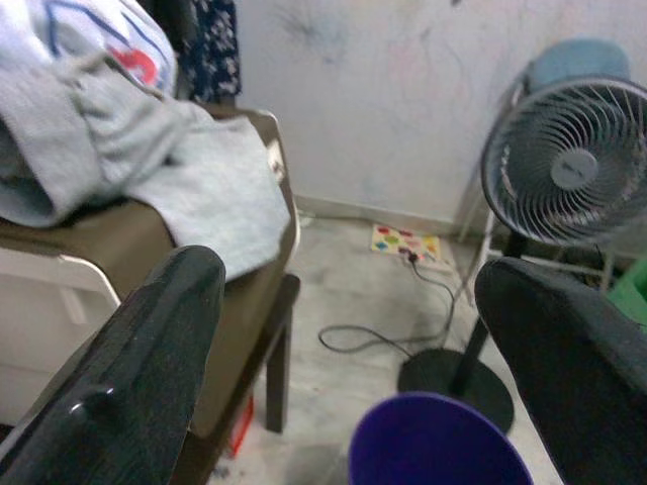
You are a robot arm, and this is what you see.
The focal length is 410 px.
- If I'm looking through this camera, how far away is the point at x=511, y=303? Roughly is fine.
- 4 inches.
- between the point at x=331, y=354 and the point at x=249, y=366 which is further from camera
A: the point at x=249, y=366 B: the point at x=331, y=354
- B
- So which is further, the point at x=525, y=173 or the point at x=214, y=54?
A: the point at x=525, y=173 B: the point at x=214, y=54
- B
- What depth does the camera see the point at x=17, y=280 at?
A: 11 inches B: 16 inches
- A
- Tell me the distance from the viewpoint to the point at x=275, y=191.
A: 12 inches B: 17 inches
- B
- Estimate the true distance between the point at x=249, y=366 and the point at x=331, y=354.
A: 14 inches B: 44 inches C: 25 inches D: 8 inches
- C
